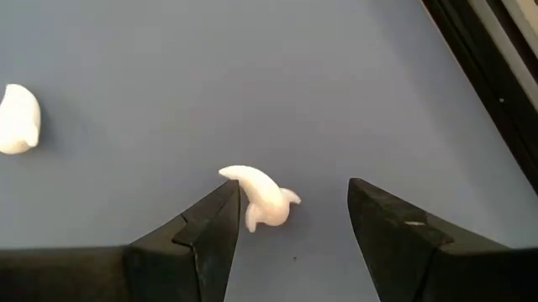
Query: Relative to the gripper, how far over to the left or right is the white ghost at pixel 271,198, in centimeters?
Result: left: 0.9
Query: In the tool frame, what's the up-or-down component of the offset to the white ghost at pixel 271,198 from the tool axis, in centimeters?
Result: down: 0.2
